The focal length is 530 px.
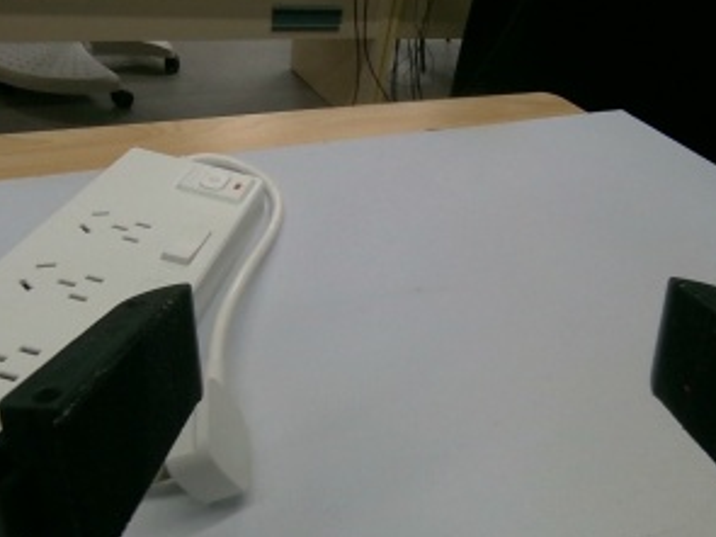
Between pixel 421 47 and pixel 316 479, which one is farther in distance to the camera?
pixel 421 47

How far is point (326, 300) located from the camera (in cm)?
29.2

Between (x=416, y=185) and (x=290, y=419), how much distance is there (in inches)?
8.87

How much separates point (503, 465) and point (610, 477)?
0.167 ft

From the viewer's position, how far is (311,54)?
1933 millimetres

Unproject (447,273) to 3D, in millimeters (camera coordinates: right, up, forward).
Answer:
(56, -3, 327)

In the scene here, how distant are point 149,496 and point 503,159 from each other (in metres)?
0.380

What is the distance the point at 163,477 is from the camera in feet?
0.650

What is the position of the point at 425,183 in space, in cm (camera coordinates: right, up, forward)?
(5.3, 6.5, 40.6)

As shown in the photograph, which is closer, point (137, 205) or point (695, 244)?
point (137, 205)

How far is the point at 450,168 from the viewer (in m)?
0.431

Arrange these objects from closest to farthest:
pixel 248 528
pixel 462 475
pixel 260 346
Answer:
pixel 248 528 < pixel 462 475 < pixel 260 346

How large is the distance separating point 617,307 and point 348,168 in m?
0.212

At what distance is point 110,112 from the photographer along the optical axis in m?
1.674

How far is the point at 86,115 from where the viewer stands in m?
1.636

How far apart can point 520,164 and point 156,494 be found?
0.385 m

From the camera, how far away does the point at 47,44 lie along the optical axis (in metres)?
1.660

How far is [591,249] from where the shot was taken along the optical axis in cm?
37.7

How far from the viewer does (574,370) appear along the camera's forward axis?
0.282m

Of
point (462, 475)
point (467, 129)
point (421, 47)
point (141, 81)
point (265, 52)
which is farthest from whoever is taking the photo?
point (265, 52)

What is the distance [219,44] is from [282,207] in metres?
2.169

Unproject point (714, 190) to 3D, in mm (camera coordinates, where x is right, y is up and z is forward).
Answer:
(338, 74, 487)
